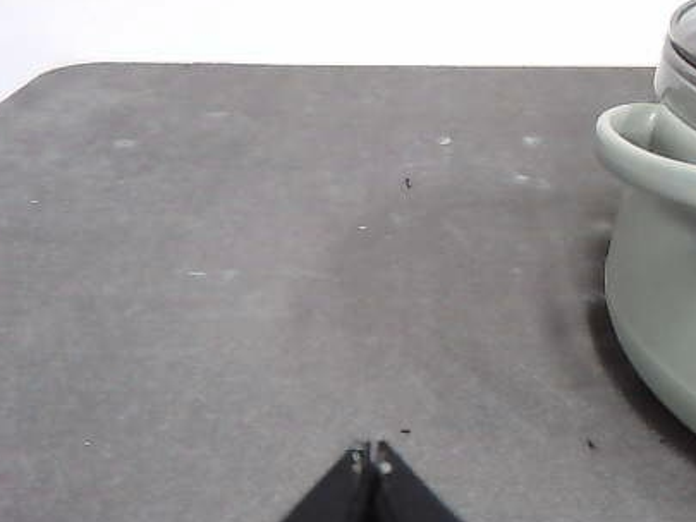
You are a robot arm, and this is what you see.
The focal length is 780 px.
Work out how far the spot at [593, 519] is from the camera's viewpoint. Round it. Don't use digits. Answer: Twenty-six centimetres
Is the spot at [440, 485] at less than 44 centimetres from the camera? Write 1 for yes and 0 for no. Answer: 1
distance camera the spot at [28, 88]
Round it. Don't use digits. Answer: Seventy-two centimetres
